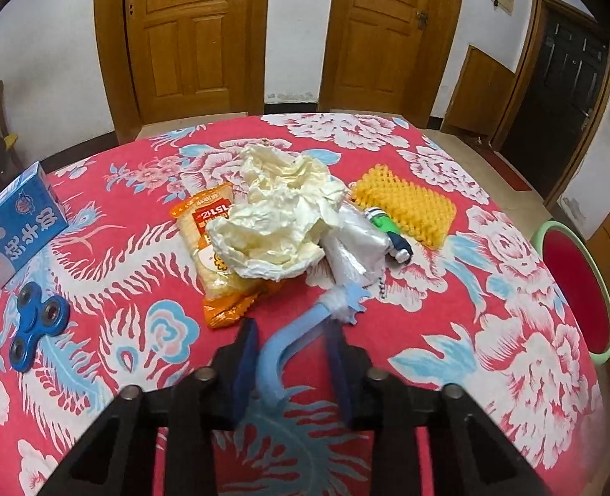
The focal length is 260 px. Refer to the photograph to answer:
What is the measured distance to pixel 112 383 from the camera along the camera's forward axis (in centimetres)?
9.3

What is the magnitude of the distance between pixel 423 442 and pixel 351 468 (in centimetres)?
4.0

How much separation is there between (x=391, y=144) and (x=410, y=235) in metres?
0.158

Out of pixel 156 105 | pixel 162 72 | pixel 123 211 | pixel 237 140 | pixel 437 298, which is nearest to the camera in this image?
pixel 437 298

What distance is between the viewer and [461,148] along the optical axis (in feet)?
5.715

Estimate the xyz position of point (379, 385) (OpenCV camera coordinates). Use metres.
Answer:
(0.024, 0.043, 0.071)

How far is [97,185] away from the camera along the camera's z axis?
0.634 feet

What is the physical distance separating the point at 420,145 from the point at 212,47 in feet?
5.305

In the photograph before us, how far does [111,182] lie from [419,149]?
355 millimetres

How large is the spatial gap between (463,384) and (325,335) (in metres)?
0.090

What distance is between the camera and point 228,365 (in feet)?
0.262

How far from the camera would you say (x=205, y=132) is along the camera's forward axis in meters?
0.260

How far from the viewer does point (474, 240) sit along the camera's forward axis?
7.45 inches

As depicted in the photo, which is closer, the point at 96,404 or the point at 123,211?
the point at 96,404

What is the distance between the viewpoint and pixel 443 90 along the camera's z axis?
1.571 meters

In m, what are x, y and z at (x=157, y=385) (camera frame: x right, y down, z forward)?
(-0.074, 0.068, 0.099)

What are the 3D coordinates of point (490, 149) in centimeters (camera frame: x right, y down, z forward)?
(181.3, -97.4, 187.7)

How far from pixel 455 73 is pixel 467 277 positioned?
2210mm

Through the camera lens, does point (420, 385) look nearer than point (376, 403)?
No

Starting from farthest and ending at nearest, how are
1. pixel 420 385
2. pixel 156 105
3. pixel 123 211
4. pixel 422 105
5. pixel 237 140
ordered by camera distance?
pixel 422 105, pixel 156 105, pixel 237 140, pixel 123 211, pixel 420 385

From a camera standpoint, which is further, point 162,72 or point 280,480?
point 162,72

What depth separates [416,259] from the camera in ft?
0.551

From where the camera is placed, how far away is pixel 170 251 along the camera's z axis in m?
0.152
